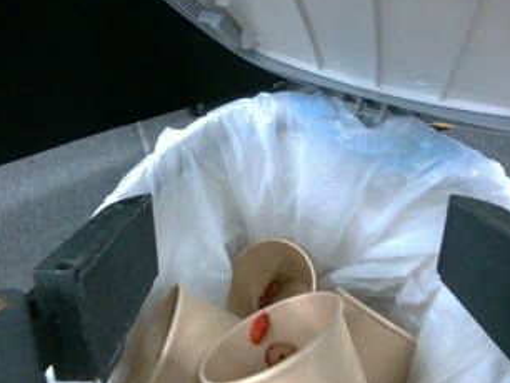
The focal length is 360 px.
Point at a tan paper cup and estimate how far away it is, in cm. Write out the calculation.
Pixel: (272, 260)
Opposite edges: (230, 288), (308, 258)
Apparent span = sqrt((308 - 230)**2 + (288 - 258)**2) = 84 px
Real span ~ 6.0 cm
Distance from the camera = focal length * real span / apparent span = 360 * 6.0 / 84 = 25.7 cm
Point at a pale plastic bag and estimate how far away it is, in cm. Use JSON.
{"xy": [277, 170], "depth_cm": 24.0}
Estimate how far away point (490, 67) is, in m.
0.14
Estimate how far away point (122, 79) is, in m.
0.99
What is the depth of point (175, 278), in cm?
22.2
